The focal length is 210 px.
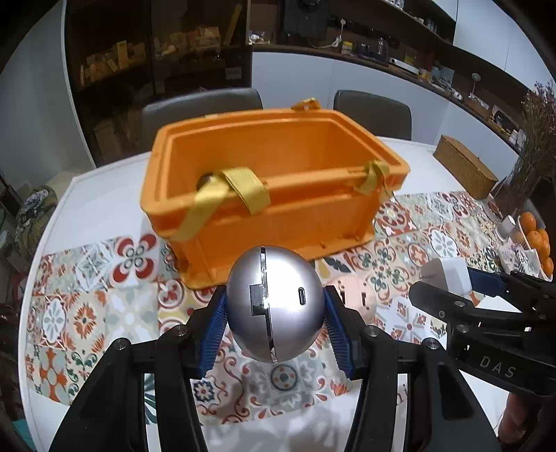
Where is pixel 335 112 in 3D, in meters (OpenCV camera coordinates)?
(0.104, -0.215, 0.315)

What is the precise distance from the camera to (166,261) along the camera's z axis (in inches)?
11.10

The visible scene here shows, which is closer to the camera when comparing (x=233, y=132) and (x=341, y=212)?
(x=341, y=212)

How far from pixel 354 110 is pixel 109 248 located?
2.435 ft

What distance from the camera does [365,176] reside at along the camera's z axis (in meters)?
0.19

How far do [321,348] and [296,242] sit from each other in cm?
13.7

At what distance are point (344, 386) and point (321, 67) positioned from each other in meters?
1.09

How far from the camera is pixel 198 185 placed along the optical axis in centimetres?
30.8

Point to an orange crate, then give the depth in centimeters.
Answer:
(278, 195), 18.0 centimeters

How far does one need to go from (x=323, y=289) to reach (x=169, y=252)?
25.7 centimetres

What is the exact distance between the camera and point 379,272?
0.29m

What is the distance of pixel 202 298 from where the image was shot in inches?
9.93

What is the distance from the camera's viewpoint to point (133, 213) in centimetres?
33.7

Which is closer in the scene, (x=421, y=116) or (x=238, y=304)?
(x=238, y=304)

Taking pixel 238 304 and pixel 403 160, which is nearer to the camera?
pixel 238 304

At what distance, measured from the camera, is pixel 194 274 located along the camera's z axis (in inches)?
9.84

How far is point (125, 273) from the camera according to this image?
0.26 metres

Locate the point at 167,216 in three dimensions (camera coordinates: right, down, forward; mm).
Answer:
(-84, -16, 151)
